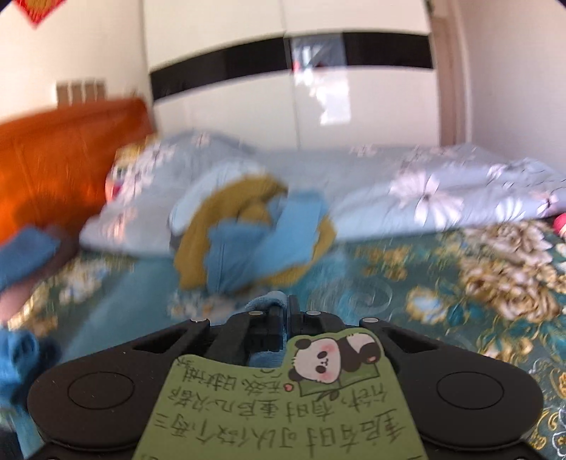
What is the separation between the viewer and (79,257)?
29.00 inches

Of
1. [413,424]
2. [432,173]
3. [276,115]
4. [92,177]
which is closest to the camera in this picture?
[413,424]

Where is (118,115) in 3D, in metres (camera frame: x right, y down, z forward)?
(-0.994, -0.710, 1.197)

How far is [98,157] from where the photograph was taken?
1.045m

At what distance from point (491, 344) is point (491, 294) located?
125mm

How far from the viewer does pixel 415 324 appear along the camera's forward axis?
36.1 cm

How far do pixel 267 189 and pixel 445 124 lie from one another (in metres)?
3.354

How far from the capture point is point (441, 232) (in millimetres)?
582

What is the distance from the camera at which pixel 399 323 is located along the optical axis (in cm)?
37.1

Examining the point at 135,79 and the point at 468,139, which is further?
the point at 468,139

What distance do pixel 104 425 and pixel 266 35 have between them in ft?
6.470

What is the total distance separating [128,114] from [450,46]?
3665 millimetres

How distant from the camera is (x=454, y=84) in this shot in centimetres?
251.7

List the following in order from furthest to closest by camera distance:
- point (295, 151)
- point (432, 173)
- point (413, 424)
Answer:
point (295, 151) → point (432, 173) → point (413, 424)

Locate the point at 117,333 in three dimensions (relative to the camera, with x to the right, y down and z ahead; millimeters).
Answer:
(-338, 195, 421)

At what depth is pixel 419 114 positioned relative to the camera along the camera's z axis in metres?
1.558

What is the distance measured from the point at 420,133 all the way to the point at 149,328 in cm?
192.6

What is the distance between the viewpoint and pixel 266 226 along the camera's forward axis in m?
0.467

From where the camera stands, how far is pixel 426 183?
0.669 meters

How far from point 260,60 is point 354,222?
151.3 centimetres

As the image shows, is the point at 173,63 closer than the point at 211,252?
No

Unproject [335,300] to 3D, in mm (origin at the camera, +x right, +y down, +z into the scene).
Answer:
(83, 113, 448)

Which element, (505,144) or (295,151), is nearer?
(295,151)
